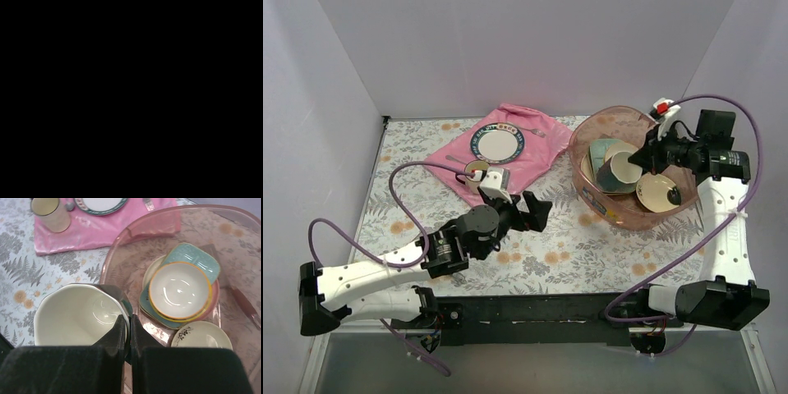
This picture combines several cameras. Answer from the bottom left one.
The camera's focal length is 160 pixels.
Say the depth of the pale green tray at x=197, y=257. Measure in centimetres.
42.4

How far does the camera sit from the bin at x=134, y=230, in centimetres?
34.7

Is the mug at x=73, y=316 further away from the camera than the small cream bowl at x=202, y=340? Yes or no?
No.

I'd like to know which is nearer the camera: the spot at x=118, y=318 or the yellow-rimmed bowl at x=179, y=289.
spot at x=118, y=318

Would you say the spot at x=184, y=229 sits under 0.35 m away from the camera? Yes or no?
No.

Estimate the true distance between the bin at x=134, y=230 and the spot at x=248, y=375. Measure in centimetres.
44.2

